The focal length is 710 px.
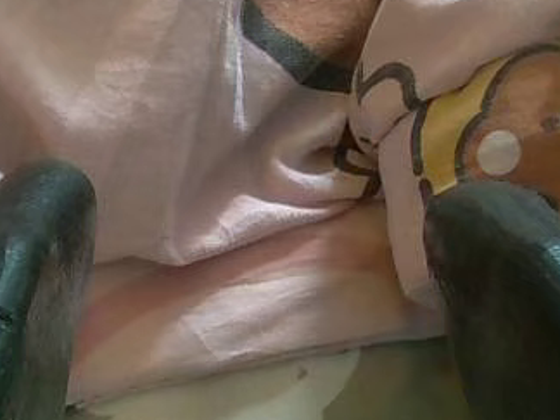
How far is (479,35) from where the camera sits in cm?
15.1

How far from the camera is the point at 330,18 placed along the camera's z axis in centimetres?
19.3

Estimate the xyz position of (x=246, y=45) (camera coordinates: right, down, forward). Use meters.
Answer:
(-0.009, -0.043, 0.178)

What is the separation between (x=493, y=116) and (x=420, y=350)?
0.075 metres

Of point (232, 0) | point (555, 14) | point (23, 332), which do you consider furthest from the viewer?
point (232, 0)

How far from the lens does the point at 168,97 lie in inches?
6.30

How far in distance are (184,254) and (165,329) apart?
2.1 centimetres

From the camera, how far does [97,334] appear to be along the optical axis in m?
0.176

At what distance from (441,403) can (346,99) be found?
87 millimetres

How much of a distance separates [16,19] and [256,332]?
0.100 metres

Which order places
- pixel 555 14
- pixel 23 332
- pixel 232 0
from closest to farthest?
pixel 23 332, pixel 555 14, pixel 232 0

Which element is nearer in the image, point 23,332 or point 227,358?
point 23,332

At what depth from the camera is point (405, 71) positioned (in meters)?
0.169

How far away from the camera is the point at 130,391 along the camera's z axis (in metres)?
0.181

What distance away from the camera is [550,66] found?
5.66 inches

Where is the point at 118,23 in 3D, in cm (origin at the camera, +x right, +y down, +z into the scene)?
(-3.6, -4.1, 14.9)

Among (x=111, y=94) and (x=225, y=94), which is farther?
(x=225, y=94)

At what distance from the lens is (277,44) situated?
0.184 metres

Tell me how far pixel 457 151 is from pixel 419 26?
0.105 feet

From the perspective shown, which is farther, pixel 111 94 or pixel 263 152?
pixel 263 152

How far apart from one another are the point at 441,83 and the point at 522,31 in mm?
21

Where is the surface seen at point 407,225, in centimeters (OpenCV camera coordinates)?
(2.9, 0.3, 16.7)

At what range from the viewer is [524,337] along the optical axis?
0.076 meters
